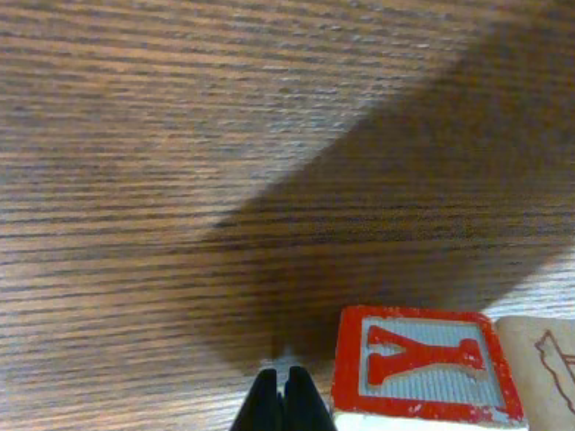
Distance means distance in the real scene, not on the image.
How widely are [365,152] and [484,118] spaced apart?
0.026m

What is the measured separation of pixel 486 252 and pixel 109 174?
0.081 metres

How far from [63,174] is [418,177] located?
0.065 meters

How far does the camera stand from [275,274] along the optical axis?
0.093 m

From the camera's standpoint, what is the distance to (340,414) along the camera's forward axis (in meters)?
0.073

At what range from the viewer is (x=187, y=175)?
8.2cm

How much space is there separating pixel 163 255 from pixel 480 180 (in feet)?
0.216

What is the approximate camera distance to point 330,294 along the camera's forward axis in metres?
0.099

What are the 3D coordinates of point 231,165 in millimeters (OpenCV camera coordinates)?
(-10, -9, 83)

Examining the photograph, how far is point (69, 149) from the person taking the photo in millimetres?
75

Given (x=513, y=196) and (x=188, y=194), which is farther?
(x=513, y=196)

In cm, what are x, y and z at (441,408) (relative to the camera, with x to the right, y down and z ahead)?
(2.4, 3.0, 7.3)

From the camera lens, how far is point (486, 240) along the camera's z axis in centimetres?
10.6

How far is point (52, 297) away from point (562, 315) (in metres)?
0.121

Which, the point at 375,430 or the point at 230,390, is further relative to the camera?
the point at 230,390

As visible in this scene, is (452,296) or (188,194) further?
(452,296)

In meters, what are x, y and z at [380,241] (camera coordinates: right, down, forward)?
(0.019, 0.005, 0.098)

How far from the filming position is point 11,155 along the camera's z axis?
0.238 ft

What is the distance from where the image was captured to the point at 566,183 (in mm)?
108

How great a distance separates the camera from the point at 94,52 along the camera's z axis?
7.1 centimetres

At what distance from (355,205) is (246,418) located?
0.143 feet
